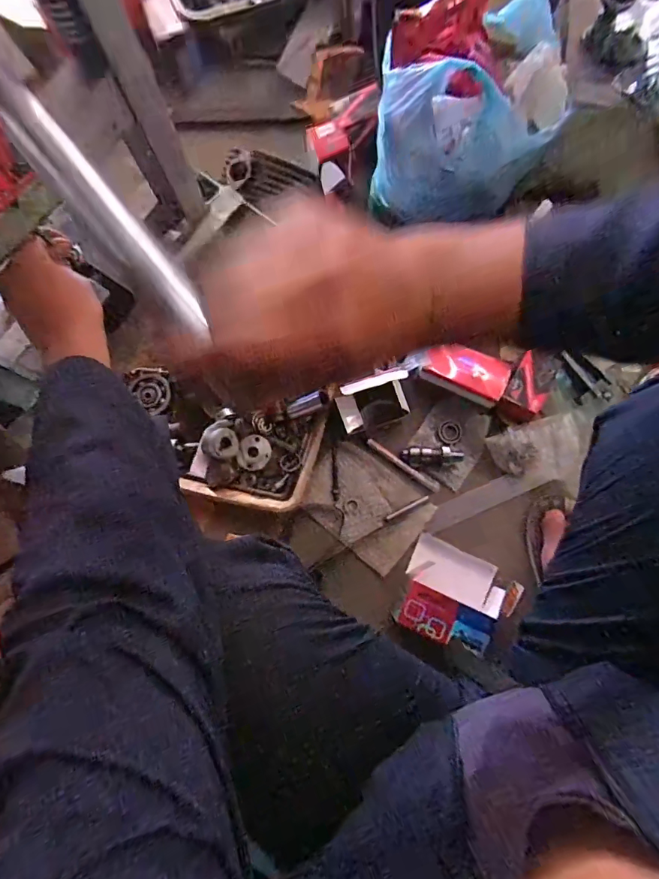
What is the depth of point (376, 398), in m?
0.63
